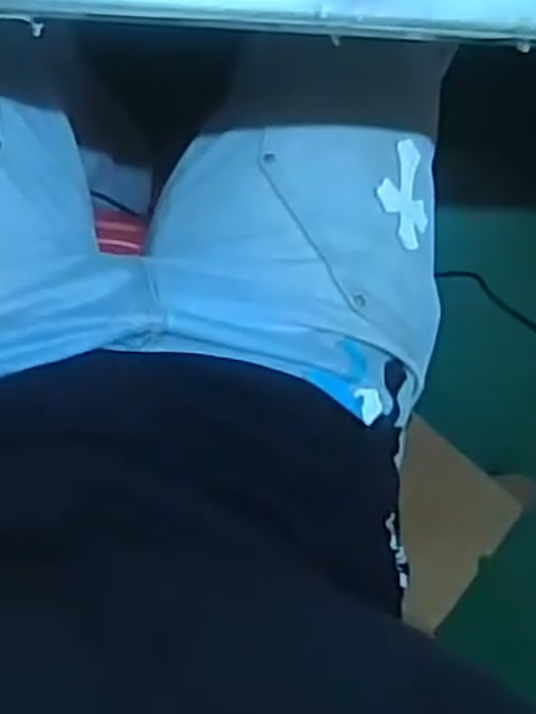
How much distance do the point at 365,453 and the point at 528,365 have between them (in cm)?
90.7

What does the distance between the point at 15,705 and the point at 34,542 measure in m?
0.10

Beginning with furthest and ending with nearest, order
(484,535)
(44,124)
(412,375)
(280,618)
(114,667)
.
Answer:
1. (484,535)
2. (412,375)
3. (44,124)
4. (280,618)
5. (114,667)

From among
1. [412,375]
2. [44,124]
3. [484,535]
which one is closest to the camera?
[44,124]

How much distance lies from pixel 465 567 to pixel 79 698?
1.02 m

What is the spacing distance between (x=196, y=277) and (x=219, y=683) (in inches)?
10.91

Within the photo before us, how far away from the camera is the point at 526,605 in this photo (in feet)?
4.75

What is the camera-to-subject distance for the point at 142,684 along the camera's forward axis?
27.1cm

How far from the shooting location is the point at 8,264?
498mm

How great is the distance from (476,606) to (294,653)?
4.213ft

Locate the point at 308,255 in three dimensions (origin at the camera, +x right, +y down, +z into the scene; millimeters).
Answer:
(25, -66, 546)

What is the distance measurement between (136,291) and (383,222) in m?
0.18

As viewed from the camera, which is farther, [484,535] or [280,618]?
[484,535]

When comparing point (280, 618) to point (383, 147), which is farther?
point (383, 147)

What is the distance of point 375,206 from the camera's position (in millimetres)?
564

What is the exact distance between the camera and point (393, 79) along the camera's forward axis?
67.6 centimetres

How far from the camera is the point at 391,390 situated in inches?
22.40

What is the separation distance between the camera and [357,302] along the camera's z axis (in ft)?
1.76

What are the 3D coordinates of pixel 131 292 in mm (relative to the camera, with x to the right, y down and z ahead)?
(-77, -37, 479)

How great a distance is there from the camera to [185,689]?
27.3cm

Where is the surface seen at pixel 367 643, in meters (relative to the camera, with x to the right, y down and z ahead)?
(0.029, 0.087, 0.302)

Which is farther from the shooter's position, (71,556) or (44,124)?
(44,124)

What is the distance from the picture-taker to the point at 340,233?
21.83 inches
